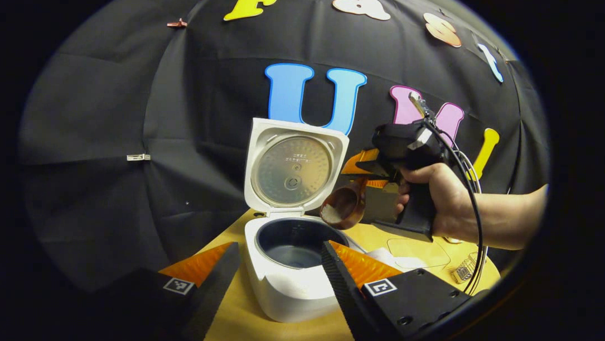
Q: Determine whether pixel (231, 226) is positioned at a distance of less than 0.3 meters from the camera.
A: No.
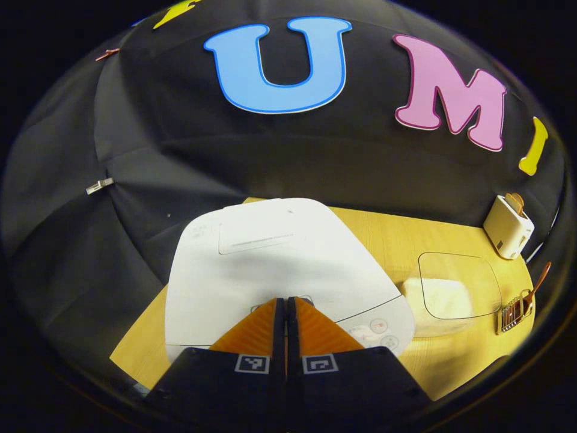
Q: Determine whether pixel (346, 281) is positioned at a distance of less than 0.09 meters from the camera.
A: No.
